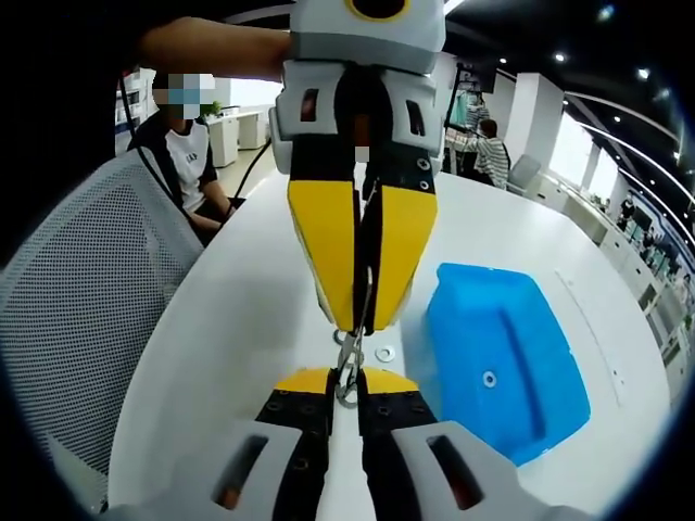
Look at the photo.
Input: Please tell me the depth of the surface at (x=335, y=310) as seen from the camera. Tell me briefly.
Output: 2.6 inches.
Input: Quick one: the surface at (x=490, y=203) or the surface at (x=286, y=291), which is farther out from the camera? Tell me briefly.
Output: The surface at (x=490, y=203) is farther.
Input: How far off is the surface at (x=337, y=282) from whoever took this picture? Tell me briefly.
Output: Around 2.6 inches.
Input: does the surface at (x=304, y=388) exceed 5 inches in distance from the camera
(yes/no)
Output: no
Input: Depth estimate for the surface at (x=433, y=436), please. Tell me briefly.
Output: Somewhere near 2.0 inches.
Input: what is distance of the surface at (x=357, y=270) to the camera
Tell me briefly.
Output: Roughly 2.7 inches.
Input: Can you measure the surface at (x=490, y=203) to the surface at (x=304, y=388)? Tell me briefly.
Output: Looks like 23.9 inches.
Input: How far would I have to move to get from the surface at (x=433, y=436) to the surface at (x=286, y=291) in a straight line? Tell me briefly.
Output: The distance is about 7.3 inches.
